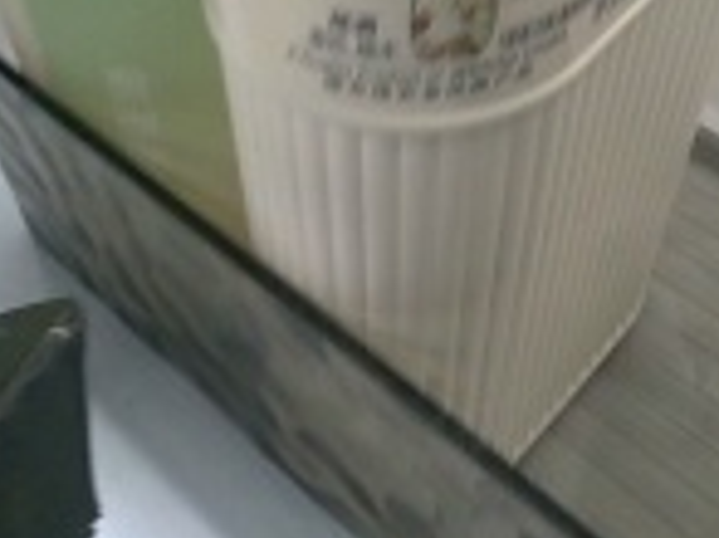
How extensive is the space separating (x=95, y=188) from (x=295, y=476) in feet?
0.241

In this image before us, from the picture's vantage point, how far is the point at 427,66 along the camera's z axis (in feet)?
0.399

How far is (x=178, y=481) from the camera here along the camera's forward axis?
0.755 feet

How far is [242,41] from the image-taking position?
132mm

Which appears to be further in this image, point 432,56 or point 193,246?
point 193,246

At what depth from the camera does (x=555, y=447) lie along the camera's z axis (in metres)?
0.232

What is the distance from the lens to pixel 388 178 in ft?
0.453

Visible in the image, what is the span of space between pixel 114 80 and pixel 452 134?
78mm

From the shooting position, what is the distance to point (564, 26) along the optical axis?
4.99 inches

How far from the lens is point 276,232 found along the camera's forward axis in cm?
16.2

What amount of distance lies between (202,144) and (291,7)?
0.078 meters

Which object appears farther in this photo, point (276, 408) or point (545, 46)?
point (276, 408)

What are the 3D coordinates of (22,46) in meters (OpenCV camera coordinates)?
(-0.061, -0.040, 0.192)

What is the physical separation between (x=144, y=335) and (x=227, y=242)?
0.269 ft

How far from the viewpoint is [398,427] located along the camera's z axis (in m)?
0.161

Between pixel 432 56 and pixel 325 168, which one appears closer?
pixel 432 56

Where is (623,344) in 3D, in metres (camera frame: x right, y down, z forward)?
(0.061, 0.018, 0.247)
